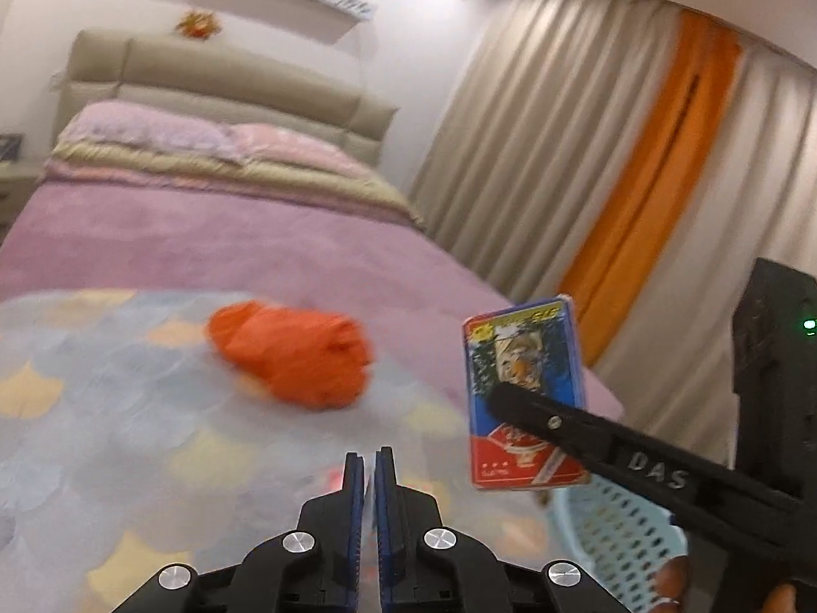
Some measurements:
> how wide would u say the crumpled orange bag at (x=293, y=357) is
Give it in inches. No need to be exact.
3 in
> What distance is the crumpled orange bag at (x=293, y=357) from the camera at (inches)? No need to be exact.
11 in
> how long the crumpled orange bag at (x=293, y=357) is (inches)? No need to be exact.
5 in
